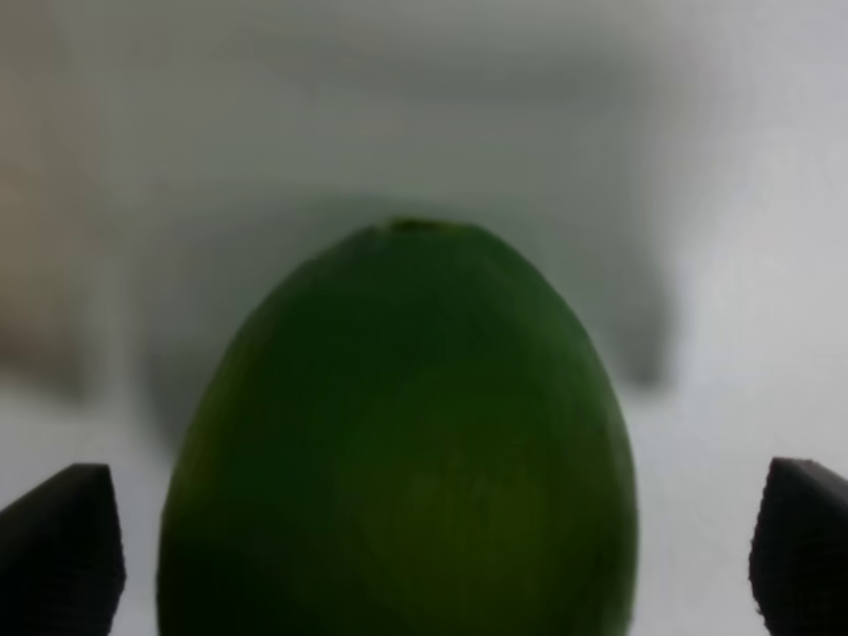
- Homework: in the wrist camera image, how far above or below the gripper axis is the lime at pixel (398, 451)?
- Up by 2.2 cm.
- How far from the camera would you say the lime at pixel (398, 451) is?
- ~9.7 cm.
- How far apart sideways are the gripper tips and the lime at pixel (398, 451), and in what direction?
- Left by 0.6 cm.
